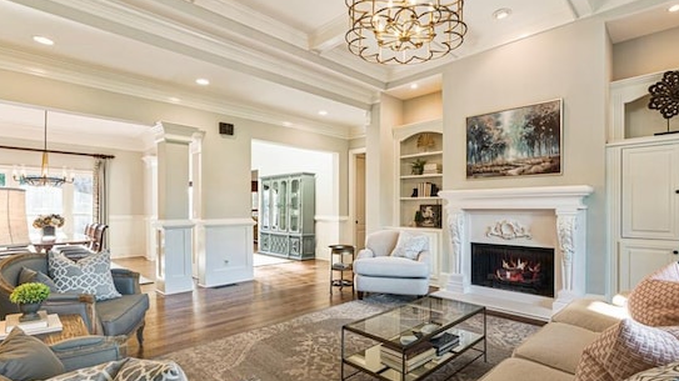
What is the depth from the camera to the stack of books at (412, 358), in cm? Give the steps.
Opposite edges: (380, 357), (436, 355)
Physical size across the view ≈ 37.0 cm
Size in the image = √((436 - 380)² + (357 - 355)²) = 56 px
Focal length ≈ 360 px
Distance = focal length × physical size / size in the image = 360 × 37.0 / 56 = 237.9 cm
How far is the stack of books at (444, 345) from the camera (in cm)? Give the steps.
Opposite edges: (433, 348), (459, 336)
Physical size across the view ≈ 20.1 cm
Size in the image = √((459 - 433)² + (348 - 336)²) = 29 px
Distance = focal length × physical size / size in the image = 360 × 20.1 / 29 = 249.5 cm
